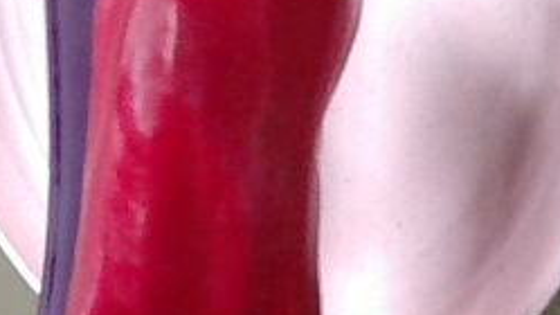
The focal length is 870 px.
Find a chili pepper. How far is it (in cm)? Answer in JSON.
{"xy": [230, 5], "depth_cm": 9.5}
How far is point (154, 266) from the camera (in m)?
0.103
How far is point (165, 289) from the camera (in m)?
0.104
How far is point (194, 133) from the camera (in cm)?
9.9
